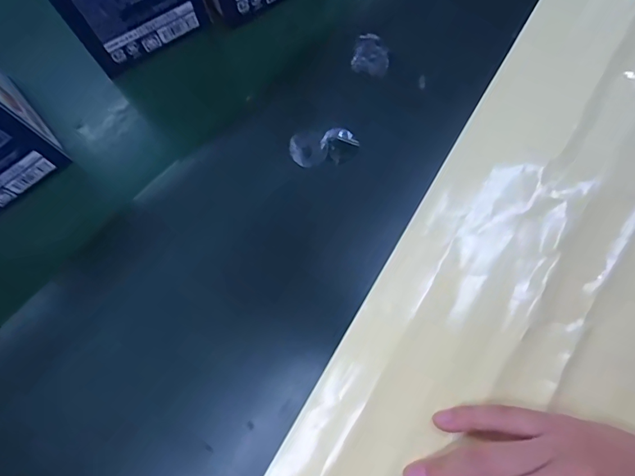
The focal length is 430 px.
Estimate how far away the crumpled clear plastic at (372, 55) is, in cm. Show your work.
Opposite edges: (371, 33), (371, 76)
Real size ~ 2.8 cm
Size in pixels = 76 - 33 = 43 px
Distance from the camera = focal length * real size / size in pixels = 430 * 2.8 / 43 = 28.0 cm
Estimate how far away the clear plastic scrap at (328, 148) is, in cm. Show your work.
Opposite edges: (289, 153), (359, 142)
Real size ~ 4.5 cm
Size in pixels = sqrt((359 - 289)**2 + (153 - 142)**2) = 71 px
Distance from the camera = focal length * real size / size in pixels = 430 * 4.5 / 71 = 27.3 cm
